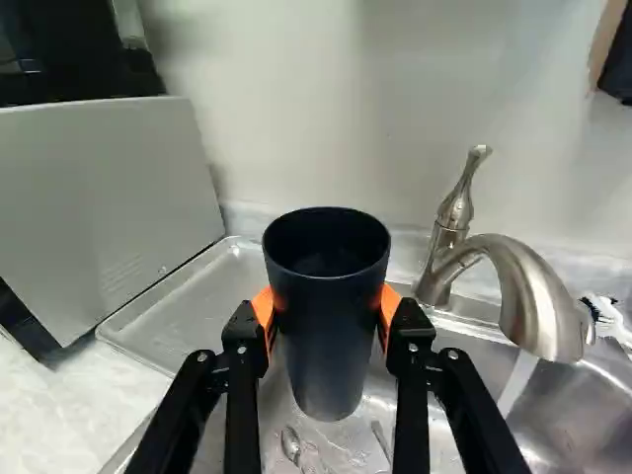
far object the spot at pixel <466, 349> vs the spot at pixel <195, 453> = the spot at pixel <466, 349>
viewer distance to the spot at pixel <261, 344> = 0.128 m
foreground pick, the spot at pixel <273, 213> vs the spot at pixel <510, 203> = the spot at pixel <510, 203>
